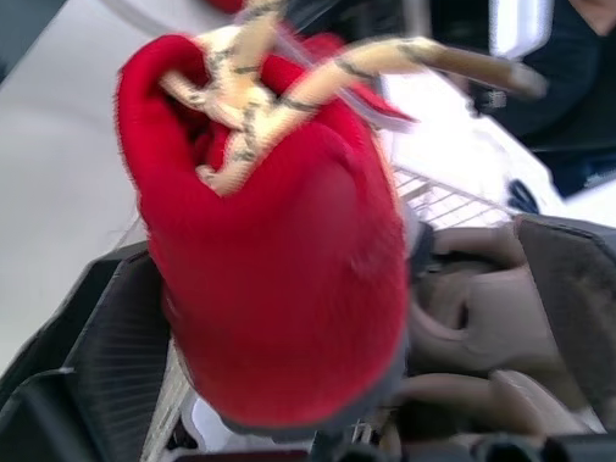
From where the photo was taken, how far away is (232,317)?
2.96 inches

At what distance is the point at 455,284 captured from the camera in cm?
24.1

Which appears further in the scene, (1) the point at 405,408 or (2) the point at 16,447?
(1) the point at 405,408

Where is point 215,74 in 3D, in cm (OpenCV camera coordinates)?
(-1.5, -2.5, 7.7)

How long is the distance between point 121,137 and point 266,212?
0.105 ft

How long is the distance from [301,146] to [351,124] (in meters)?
0.011

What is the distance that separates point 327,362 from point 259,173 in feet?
0.113

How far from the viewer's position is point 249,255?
68 millimetres

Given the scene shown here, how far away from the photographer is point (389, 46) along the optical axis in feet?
0.242

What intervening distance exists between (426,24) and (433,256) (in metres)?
0.116

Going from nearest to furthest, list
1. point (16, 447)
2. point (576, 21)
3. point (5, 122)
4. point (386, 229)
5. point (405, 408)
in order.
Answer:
1. point (16, 447)
2. point (386, 229)
3. point (405, 408)
4. point (5, 122)
5. point (576, 21)

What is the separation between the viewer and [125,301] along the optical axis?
7.5 cm

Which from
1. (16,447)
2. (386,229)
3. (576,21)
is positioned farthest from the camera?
(576,21)

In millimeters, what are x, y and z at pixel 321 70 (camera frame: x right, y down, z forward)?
(2, -25, 73)

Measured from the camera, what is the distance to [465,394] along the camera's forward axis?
0.181 metres

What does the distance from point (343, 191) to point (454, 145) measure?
68.1 cm

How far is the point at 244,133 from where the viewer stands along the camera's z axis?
0.234 feet

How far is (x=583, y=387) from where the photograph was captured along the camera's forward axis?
7.6 cm

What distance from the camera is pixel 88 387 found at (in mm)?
63

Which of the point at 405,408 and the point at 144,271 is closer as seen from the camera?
the point at 144,271

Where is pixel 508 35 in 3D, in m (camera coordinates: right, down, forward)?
(0.075, -0.073, 0.176)
